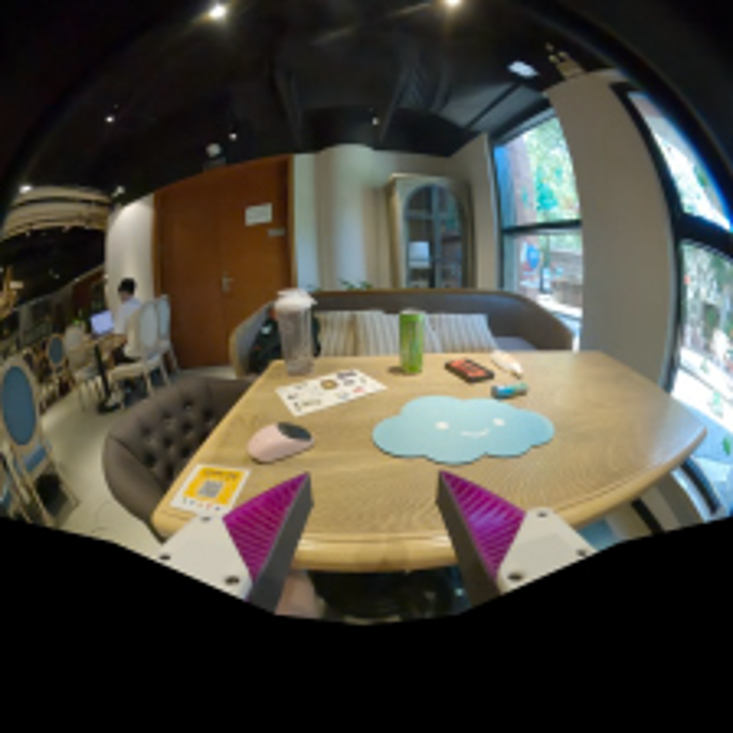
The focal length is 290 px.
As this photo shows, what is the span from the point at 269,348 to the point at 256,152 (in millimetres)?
2719

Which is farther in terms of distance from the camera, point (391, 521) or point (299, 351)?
point (299, 351)

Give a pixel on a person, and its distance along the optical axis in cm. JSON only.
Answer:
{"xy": [129, 322], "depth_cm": 180.2}

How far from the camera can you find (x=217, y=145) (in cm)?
220.3

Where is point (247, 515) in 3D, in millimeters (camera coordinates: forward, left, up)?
(101, 51, -63)

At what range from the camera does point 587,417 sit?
0.432 m

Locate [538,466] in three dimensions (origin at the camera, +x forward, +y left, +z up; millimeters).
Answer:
(341, -248, -145)

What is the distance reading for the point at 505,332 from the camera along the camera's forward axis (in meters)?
1.639

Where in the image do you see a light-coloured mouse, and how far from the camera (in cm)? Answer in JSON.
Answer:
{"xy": [283, 436], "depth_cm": 40.8}

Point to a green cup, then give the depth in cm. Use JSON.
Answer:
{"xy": [413, 335], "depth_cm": 66.8}

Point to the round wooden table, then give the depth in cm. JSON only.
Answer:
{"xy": [361, 492], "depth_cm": 33.6}

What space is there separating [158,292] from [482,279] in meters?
3.716

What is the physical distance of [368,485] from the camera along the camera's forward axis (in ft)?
1.143

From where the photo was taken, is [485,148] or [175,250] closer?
[485,148]

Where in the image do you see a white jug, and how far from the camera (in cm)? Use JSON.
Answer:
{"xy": [296, 325], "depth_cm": 67.9}

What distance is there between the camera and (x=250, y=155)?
96.44 inches

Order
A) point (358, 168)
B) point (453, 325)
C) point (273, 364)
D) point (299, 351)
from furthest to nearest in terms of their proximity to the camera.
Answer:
point (358, 168) > point (453, 325) > point (273, 364) > point (299, 351)

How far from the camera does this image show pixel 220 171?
248.6cm

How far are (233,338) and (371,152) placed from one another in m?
2.752

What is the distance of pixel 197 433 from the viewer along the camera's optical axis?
2.602 ft

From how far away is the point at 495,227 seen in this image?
2232 mm

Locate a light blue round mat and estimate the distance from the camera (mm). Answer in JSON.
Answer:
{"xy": [463, 427], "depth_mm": 460}

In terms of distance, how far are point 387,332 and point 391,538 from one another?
4.195ft
